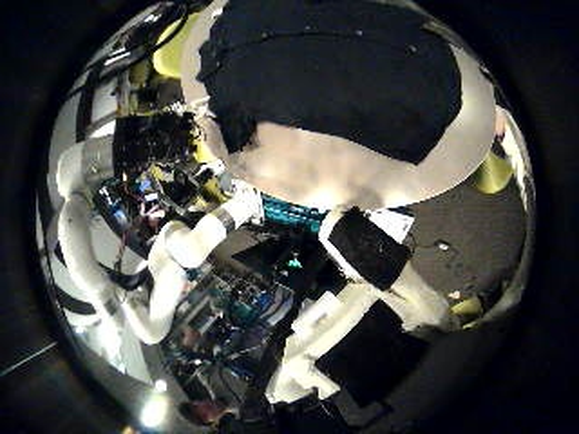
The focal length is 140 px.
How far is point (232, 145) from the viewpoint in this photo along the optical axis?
12.49 inches

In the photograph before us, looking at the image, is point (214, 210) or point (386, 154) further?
point (214, 210)

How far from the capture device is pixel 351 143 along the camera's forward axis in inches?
8.08

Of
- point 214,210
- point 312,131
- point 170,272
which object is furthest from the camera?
point 214,210

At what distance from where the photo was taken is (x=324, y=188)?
27.9 centimetres

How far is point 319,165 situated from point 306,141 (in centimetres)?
5.2

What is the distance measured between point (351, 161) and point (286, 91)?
181 mm

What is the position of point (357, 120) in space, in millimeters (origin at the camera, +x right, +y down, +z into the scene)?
(119, -152, 178)

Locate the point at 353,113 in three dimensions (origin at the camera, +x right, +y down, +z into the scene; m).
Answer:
(0.112, -0.164, 0.174)

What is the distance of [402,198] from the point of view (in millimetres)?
201

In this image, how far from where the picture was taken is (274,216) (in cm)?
49.9

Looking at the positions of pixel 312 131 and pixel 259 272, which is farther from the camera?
pixel 259 272

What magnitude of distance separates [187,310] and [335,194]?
6129 millimetres

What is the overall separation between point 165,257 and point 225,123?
0.40 metres

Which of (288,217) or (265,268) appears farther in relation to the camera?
(288,217)

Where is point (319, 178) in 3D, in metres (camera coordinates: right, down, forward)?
(0.072, -0.073, 0.272)

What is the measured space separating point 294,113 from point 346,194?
18.9cm

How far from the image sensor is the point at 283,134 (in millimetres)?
258

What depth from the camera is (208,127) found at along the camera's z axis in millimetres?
345

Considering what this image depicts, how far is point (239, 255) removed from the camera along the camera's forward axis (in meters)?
0.43

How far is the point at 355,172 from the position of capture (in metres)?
0.23

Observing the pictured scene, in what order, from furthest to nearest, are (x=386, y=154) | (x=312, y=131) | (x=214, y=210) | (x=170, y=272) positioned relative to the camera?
(x=214, y=210) > (x=170, y=272) > (x=312, y=131) > (x=386, y=154)

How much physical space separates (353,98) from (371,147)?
8.7 centimetres
